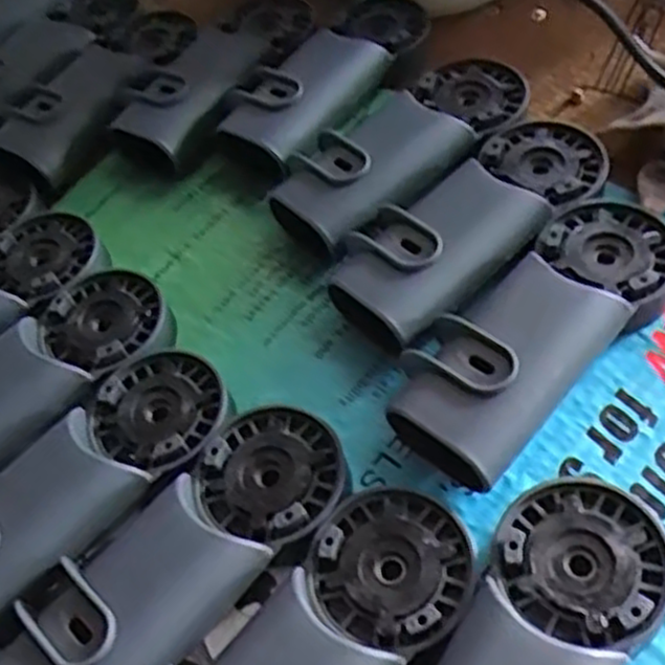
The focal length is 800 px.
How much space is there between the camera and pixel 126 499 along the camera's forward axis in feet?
1.14

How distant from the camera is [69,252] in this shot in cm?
44.4

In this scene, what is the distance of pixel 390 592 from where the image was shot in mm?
309

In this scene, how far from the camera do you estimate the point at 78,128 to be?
1.628 feet

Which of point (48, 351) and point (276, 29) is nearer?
point (48, 351)

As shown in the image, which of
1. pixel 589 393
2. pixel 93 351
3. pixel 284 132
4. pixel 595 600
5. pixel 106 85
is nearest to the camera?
pixel 595 600

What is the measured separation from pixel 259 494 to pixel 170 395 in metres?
0.07

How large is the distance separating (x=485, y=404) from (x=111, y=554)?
6.39 inches

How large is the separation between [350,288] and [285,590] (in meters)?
0.14

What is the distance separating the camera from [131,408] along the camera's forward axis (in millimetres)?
379

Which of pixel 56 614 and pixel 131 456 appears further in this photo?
pixel 131 456

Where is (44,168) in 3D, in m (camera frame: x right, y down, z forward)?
(-0.178, -0.102, 0.494)

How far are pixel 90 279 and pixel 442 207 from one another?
0.627 ft

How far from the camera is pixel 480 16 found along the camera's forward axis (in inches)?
20.28

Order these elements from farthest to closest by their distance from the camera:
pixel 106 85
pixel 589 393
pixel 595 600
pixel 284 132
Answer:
1. pixel 106 85
2. pixel 284 132
3. pixel 589 393
4. pixel 595 600

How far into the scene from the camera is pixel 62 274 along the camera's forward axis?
0.43 m

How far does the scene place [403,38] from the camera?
0.49 metres

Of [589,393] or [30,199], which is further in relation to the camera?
[30,199]

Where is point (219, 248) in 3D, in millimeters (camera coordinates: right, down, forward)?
(-64, -48, 455)

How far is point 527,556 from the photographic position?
30.3 centimetres

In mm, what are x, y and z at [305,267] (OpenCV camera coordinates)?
(-15, -35, 427)

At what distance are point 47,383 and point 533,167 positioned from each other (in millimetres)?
268

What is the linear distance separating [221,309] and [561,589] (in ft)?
0.74
